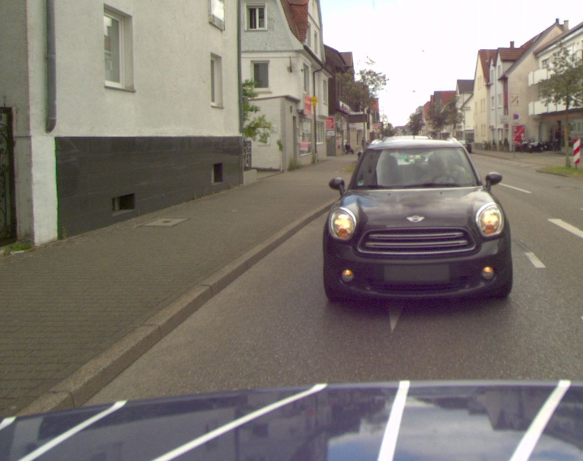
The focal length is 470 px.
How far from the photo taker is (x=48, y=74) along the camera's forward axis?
23.7 feet

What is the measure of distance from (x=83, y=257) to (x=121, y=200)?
6.84 ft

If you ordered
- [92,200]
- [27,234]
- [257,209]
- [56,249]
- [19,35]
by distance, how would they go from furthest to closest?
[257,209], [92,200], [56,249], [27,234], [19,35]

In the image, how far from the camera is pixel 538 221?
328 inches

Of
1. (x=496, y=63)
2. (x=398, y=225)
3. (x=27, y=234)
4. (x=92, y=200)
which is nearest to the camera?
(x=398, y=225)

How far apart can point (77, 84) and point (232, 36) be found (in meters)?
7.26

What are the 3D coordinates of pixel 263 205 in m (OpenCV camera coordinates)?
(-0.53, -0.63, 11.95)

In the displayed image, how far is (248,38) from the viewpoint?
23.7 metres

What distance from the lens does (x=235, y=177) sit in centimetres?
1494

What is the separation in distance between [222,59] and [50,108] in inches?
277

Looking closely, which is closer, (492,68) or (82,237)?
(82,237)

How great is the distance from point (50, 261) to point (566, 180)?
16.5m

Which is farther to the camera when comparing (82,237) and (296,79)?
(296,79)

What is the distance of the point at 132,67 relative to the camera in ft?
30.6

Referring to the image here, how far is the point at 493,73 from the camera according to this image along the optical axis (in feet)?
154

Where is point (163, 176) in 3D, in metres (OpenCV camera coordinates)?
(-2.49, -1.20, 10.70)

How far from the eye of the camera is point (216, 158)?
1332cm

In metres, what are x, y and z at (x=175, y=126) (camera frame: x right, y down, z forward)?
(-2.41, -2.33, 11.11)

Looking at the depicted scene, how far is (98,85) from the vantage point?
841cm

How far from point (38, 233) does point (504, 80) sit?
44.6 m

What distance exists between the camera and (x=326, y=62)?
31.8 meters

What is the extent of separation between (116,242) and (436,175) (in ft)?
17.0

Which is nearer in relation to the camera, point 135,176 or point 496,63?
point 135,176
